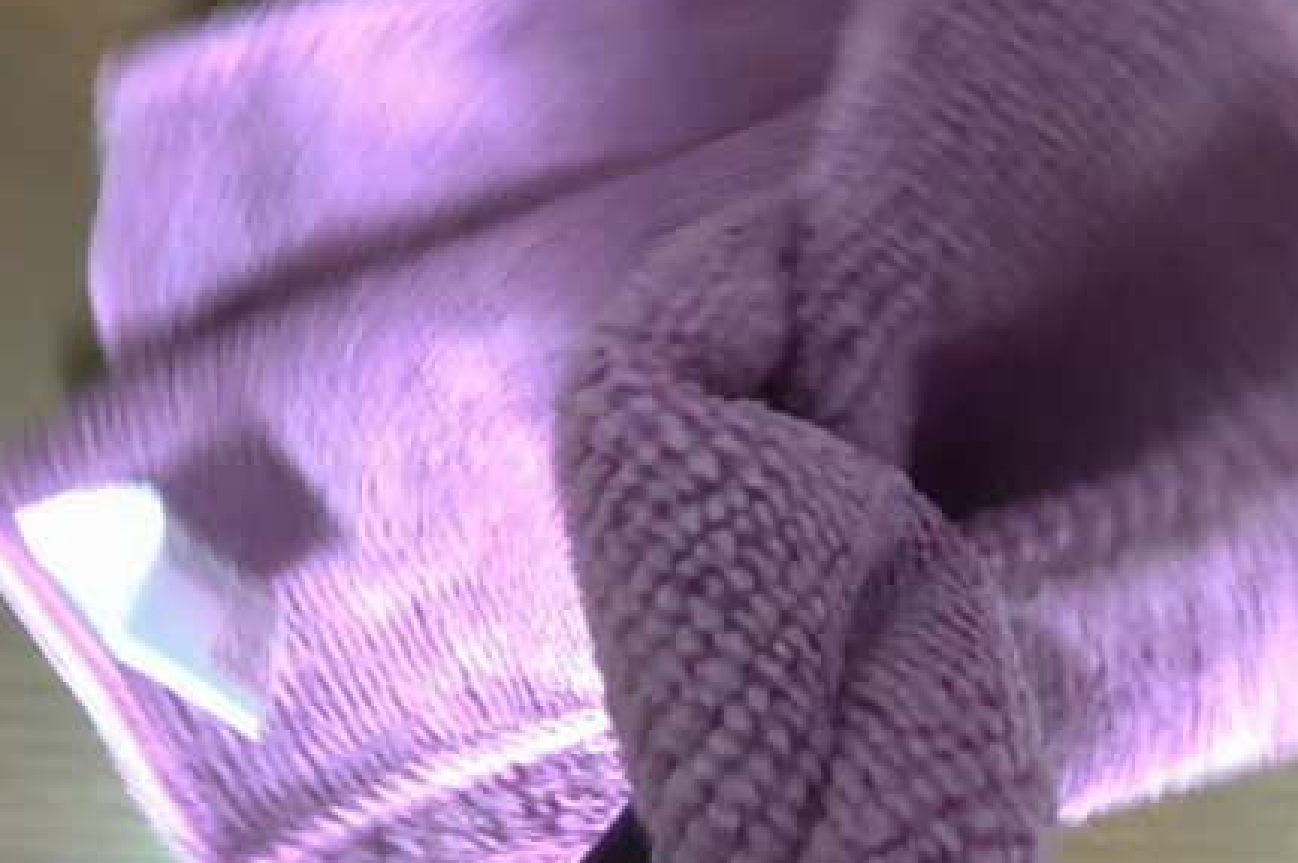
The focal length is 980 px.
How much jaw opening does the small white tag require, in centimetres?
1.9
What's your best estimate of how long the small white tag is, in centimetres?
3.8
